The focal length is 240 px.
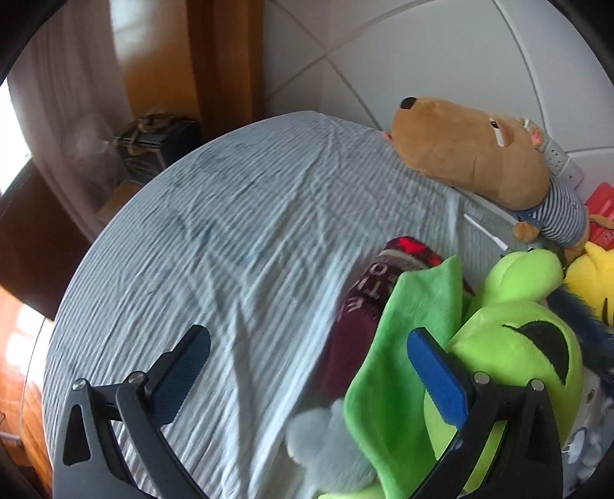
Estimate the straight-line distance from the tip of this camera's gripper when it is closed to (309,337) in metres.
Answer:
0.09

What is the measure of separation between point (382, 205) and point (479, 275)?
0.17 m

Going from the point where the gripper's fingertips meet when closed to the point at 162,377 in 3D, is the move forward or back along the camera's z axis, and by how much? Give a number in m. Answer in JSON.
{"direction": "back", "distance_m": 0.066}

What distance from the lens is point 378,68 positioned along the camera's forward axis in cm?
36.3

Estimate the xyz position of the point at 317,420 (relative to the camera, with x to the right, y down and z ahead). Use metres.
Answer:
(0.009, 0.131, 0.161)

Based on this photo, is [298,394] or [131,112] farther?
[131,112]

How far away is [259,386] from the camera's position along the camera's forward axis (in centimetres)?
18.3

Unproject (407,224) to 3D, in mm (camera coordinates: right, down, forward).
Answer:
(132, -47, 289)

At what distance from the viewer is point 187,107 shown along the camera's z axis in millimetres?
425

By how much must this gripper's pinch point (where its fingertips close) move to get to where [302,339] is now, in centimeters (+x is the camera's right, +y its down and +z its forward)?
(-0.3, 3.8, 7.7)

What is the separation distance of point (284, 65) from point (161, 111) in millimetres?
341

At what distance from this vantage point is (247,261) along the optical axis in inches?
9.67

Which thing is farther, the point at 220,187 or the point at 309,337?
the point at 220,187

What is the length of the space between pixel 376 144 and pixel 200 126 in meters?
0.41

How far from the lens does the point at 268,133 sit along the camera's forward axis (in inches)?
14.98

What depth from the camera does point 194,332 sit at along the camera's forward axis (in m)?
0.09

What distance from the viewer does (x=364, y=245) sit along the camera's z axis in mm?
267

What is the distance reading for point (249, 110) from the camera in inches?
17.55

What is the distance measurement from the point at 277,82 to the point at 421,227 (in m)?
0.49

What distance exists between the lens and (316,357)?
20.0 cm

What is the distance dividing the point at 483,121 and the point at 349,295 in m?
0.32

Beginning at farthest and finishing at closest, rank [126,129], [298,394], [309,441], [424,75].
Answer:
[126,129] → [424,75] → [298,394] → [309,441]

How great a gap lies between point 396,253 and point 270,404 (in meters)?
0.19

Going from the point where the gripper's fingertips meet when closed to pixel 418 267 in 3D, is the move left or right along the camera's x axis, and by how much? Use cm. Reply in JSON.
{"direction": "right", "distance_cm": 11.2}

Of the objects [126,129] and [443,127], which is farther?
[126,129]

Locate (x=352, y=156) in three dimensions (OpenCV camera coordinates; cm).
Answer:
(7.6, -16.9, 35.6)

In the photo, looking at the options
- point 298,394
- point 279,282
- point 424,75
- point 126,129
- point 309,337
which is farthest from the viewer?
point 126,129
